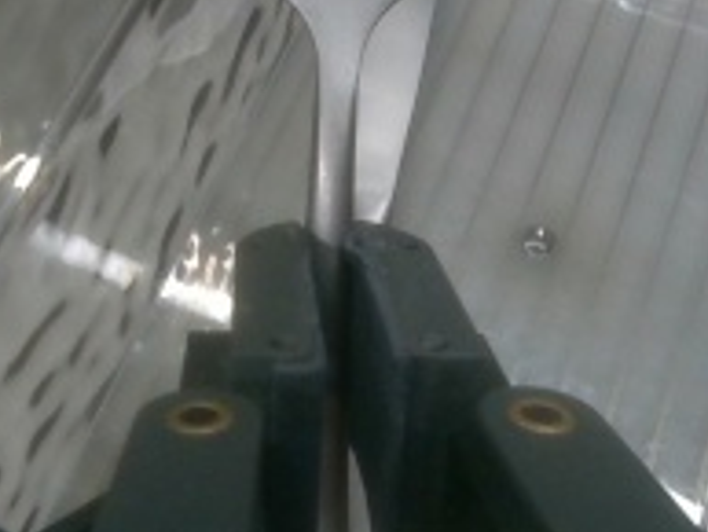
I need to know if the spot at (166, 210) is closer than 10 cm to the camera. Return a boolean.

False

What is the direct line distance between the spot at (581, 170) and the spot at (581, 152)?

0.5 cm.

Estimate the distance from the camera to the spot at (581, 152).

19.9 cm.

